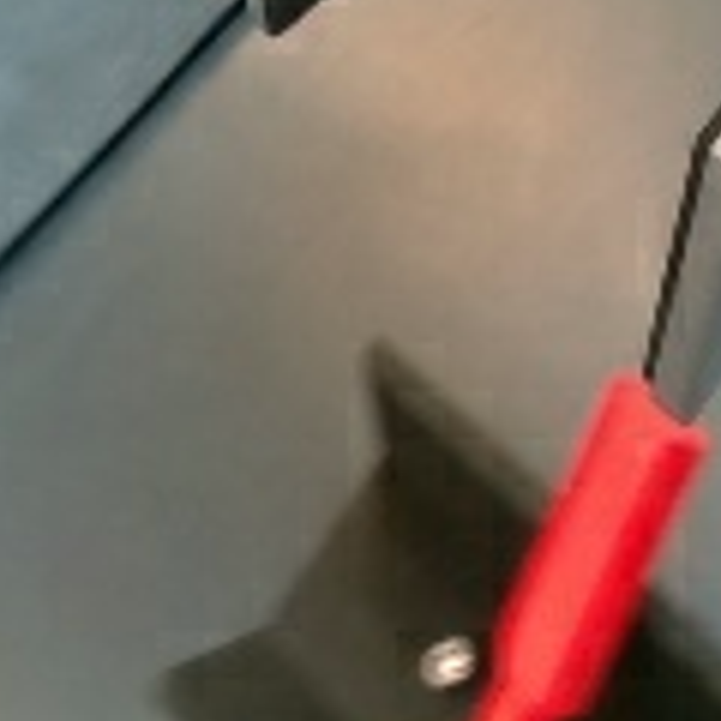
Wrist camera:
What distance is pixel (489, 711) from the camera at? A rough figure will do. Tell me briefly.

It's 21 centimetres away.

Depth of pixel (567, 441) from the viewer? A rough figure will do. Tell me briefly.

28 centimetres or so.

Checking: how far is pixel (405, 459) from pixel (489, 711)? A rough figure will do. Tell me briefly.

Just about 7 centimetres.

Which is nearer to the camera, would you say: pixel (123, 399) or pixel (405, 459)? Tell me briefly.

Pixel (405, 459) is the nearer one.

Is pixel (27, 687) nearer the camera than pixel (303, 141) is?

Yep

